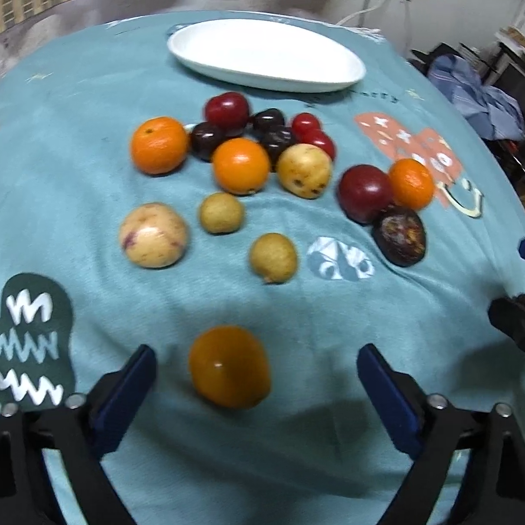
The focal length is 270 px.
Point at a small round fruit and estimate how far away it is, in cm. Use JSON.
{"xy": [272, 254], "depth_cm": 14.5}
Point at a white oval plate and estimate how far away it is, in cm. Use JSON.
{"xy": [264, 54], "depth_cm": 27.9}
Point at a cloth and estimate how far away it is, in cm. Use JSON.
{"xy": [40, 295], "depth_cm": 11.9}
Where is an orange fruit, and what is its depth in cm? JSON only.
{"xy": [161, 140], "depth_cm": 15.7}
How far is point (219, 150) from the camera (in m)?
0.160
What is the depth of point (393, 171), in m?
0.185
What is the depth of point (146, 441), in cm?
11.3
